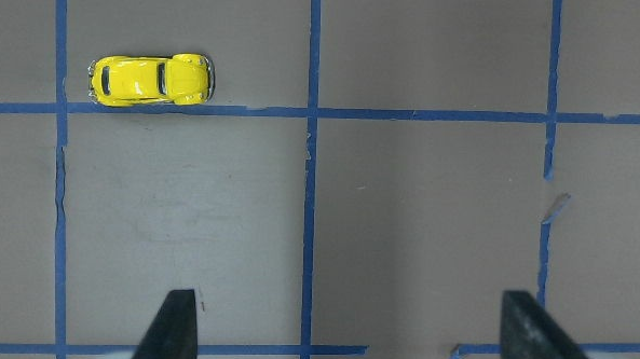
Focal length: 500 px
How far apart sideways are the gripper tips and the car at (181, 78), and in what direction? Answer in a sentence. My estimate is 12.8 centimetres left.
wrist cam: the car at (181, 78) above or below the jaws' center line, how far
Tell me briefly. A correction of 6.4 centimetres up.
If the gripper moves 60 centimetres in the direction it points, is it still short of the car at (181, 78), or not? no
